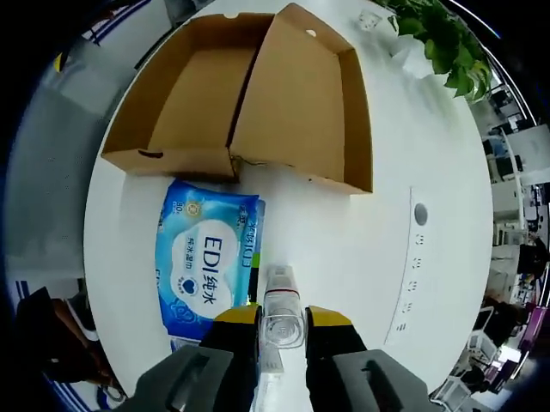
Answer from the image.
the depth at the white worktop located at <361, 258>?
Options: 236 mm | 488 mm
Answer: 236 mm
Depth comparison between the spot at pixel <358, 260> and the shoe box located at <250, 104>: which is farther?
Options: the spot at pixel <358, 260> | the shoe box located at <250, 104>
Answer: the spot at pixel <358, 260>
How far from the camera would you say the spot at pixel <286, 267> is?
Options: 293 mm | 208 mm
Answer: 208 mm
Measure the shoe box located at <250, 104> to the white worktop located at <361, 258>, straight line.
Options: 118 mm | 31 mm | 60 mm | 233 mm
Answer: 233 mm
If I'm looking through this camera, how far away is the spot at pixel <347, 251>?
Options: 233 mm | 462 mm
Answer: 233 mm
